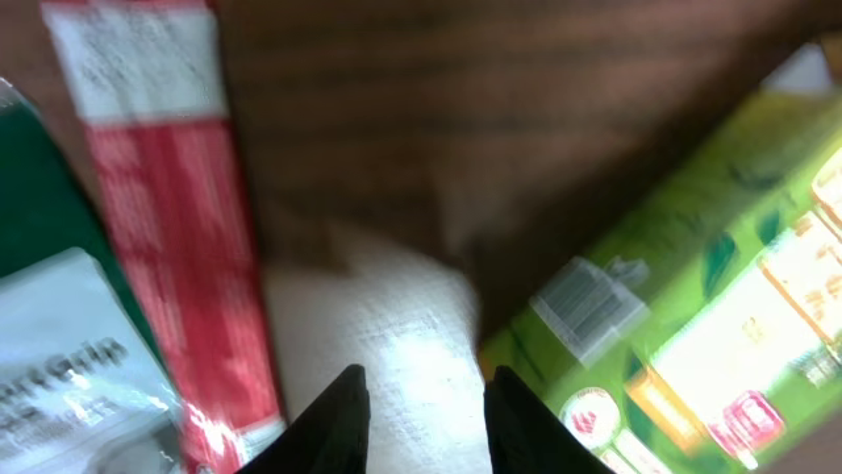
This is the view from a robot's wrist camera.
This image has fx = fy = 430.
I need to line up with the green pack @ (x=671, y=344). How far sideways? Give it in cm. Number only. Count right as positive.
5.6

